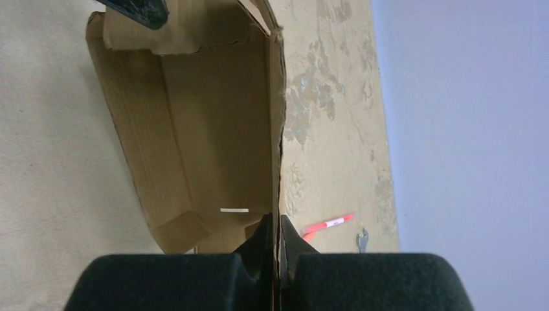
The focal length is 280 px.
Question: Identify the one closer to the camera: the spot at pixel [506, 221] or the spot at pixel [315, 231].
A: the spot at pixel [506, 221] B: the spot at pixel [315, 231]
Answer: B

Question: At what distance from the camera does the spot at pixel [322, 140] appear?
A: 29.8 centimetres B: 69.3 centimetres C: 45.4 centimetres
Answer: C

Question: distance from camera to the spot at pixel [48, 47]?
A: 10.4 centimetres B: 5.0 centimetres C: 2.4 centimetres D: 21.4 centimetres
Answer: D

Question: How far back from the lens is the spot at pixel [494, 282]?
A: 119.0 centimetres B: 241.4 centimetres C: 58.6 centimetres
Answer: C

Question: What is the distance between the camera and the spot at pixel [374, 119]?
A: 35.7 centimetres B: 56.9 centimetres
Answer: B

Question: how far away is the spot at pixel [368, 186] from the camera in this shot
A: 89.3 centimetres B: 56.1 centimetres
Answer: B

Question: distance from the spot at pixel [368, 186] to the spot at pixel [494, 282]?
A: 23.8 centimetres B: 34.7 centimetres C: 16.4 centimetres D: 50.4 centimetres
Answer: B

